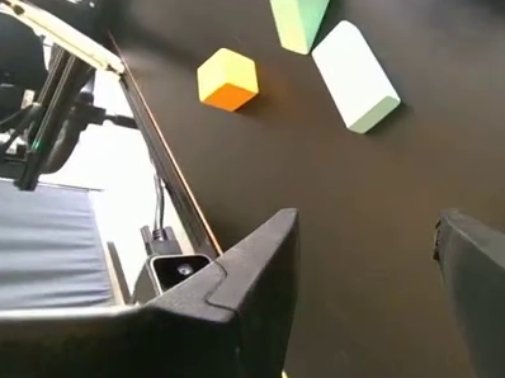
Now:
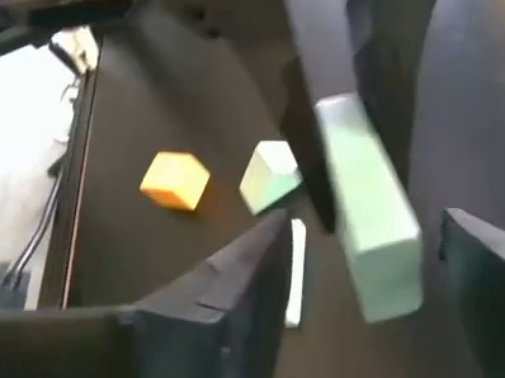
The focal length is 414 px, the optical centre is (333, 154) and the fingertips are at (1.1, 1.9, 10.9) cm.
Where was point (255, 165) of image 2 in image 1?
[280, 12]
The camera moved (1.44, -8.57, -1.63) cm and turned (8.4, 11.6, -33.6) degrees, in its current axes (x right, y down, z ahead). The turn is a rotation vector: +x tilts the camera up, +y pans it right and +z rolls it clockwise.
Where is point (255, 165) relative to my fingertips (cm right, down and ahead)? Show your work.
Match in image 1: (280, 12)
Lens distortion: small
Corrected for the turn = (280, 12) rotated by (-8.4, -11.6, 33.6) degrees = (271, 42)
Parallax in y = 42 − 165 = -123 px
Pixels from centre = 42 − 154 = -112 px
Depth = (focal length × move down − pixels from centre × move ahead) / parallax = (414 × (-8.57) − (-112) × (-1.63)) / (-123) = (-3547.98 − 182.56) / (-123) = -3730.54 / (-123) = 30.3 cm
Right of the camera = (x − centre x) × depth / focal length = (255 − 333) × 30.3 / 414 = -5.7 cm
Down from the camera = (y − centre y) × depth / focal length = (165 − 154) × 30.3 / 414 = 0.8 cm
From the fingertips = (right, down, depth) − fingertips = (-5.7, 0.8, 30.3) − (1.1, 1.9, 10.9) = (-6.8, -1.1, 19.4) cm
Between the fingers? no
